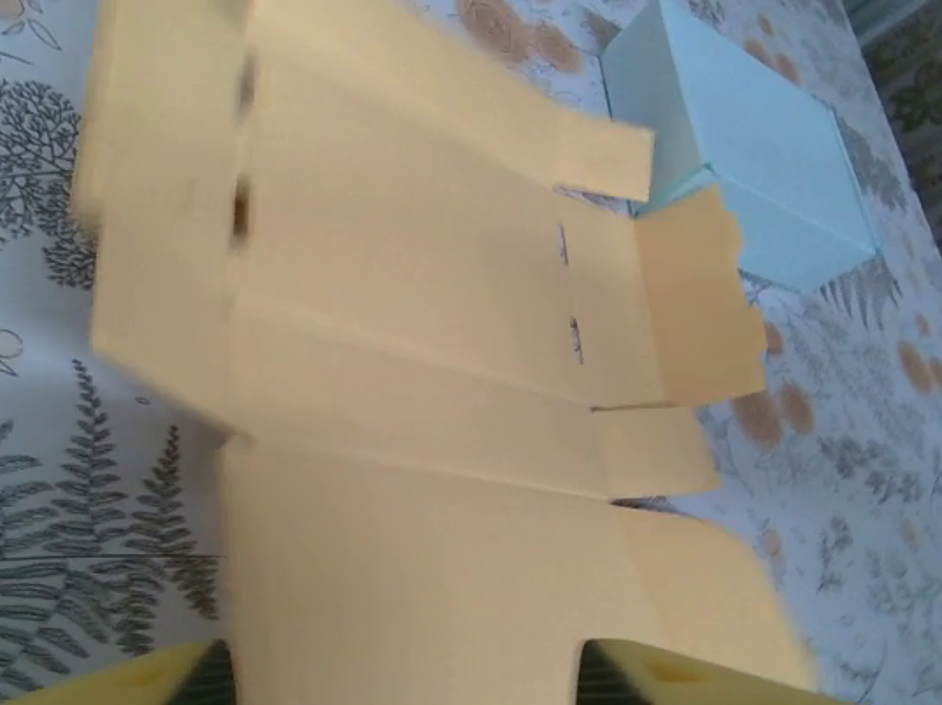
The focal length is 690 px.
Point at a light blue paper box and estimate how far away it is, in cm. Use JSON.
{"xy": [735, 127], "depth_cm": 31.9}
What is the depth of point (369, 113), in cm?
23.6
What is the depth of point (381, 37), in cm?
23.8
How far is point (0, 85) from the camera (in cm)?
17.9
